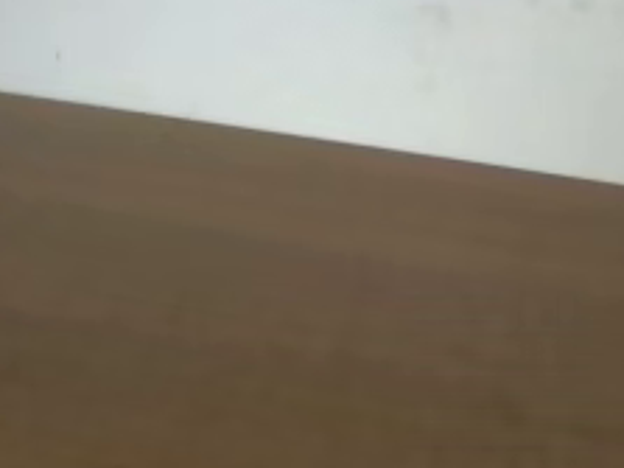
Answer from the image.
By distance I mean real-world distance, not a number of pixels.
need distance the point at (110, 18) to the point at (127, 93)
about 5 cm
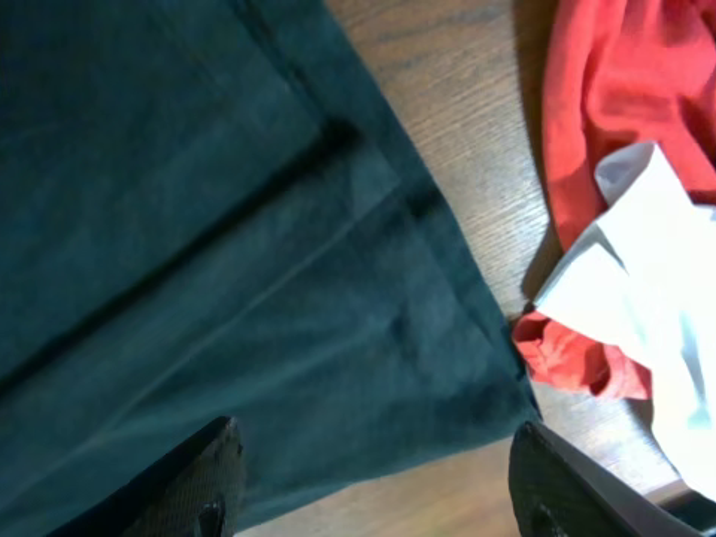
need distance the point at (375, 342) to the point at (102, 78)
about 16 cm
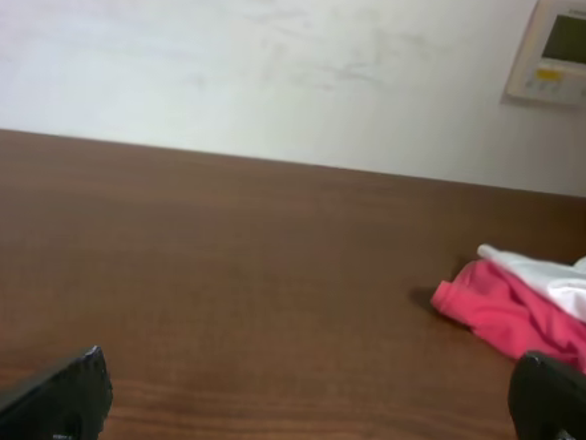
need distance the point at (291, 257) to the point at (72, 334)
about 20 cm
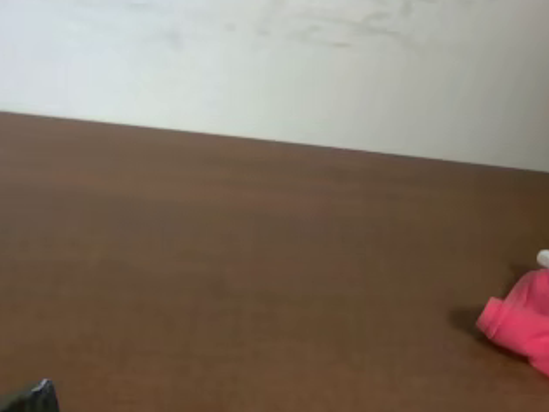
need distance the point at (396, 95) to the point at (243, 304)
about 33 cm
